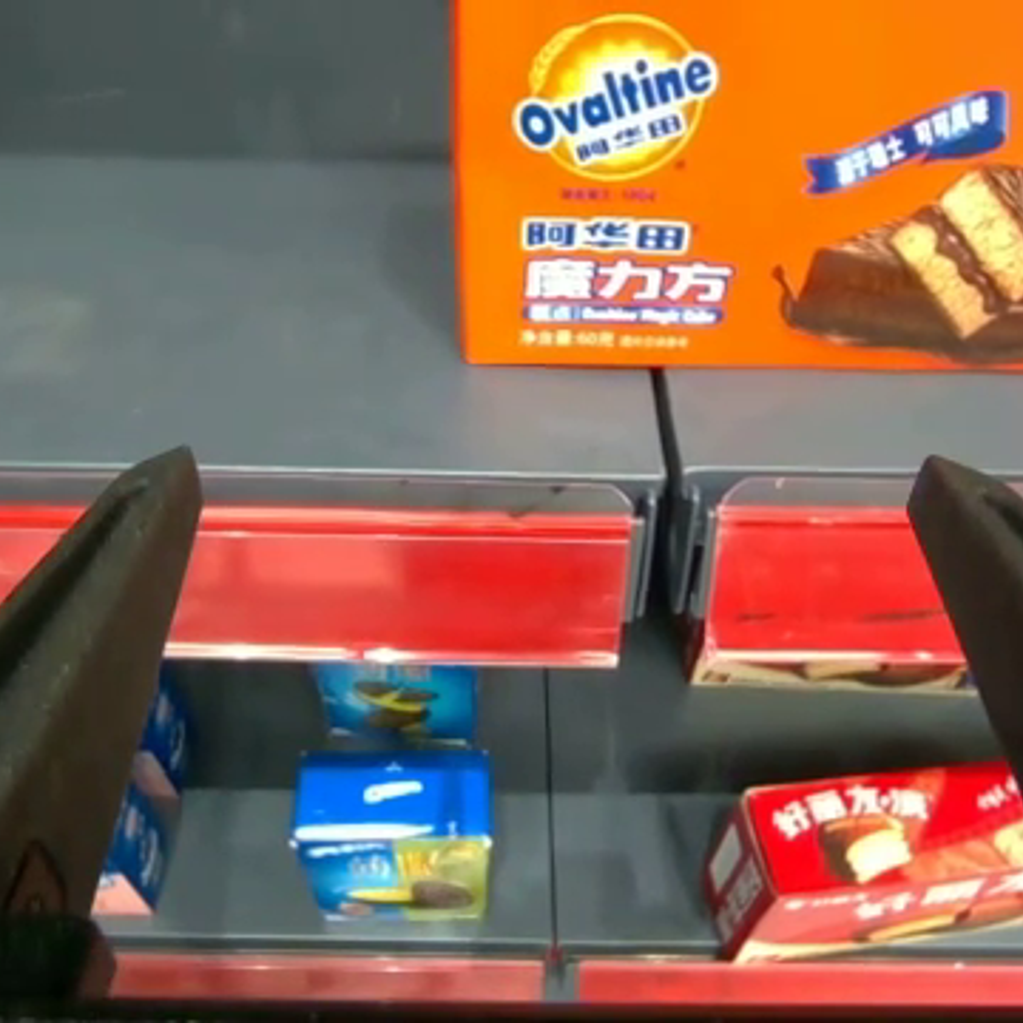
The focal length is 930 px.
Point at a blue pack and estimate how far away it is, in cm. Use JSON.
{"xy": [396, 808], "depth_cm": 47.6}
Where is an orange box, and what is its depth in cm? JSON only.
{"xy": [876, 183], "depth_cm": 20.2}
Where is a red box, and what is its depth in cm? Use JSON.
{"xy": [870, 856], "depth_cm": 47.5}
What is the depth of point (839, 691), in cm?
63.7
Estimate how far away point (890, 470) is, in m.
0.222
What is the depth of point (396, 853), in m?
0.479
